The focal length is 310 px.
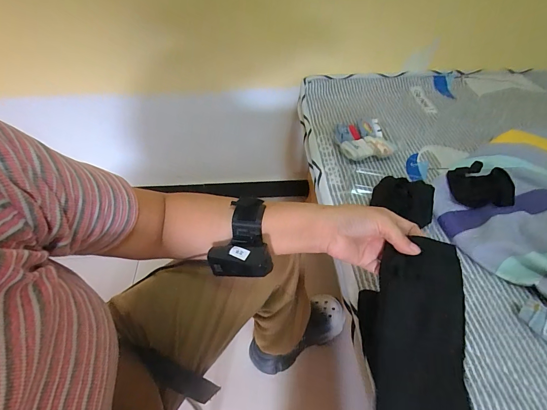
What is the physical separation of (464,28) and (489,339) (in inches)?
27.53

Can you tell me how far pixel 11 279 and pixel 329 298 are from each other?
721 millimetres

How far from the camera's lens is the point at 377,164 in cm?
63.2

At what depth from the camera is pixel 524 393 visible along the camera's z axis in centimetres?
36.1

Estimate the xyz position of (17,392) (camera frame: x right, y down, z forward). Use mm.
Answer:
(-151, 111, 183)

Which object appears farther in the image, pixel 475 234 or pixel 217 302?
pixel 475 234

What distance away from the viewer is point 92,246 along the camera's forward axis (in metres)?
0.308

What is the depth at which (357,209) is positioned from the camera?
0.336 m

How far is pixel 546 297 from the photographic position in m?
0.422

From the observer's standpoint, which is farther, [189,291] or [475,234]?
[475,234]

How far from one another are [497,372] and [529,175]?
1.228ft

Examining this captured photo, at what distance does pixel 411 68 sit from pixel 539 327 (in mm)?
722

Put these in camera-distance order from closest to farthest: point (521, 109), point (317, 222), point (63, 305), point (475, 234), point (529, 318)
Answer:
point (63, 305), point (317, 222), point (529, 318), point (475, 234), point (521, 109)

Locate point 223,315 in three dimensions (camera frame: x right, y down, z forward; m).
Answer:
(-0.069, 0.152, 0.426)

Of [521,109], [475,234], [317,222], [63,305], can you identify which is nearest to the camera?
[63,305]

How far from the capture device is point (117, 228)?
12.11 inches

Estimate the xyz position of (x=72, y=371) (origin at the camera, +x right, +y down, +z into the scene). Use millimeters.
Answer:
(-149, 124, 231)

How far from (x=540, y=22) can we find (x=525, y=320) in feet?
2.463

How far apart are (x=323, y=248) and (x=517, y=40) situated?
33.96 inches

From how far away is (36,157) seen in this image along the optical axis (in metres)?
0.234

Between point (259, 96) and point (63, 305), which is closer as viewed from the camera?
point (63, 305)

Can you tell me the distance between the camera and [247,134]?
96.5cm

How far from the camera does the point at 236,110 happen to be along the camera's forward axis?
937 millimetres
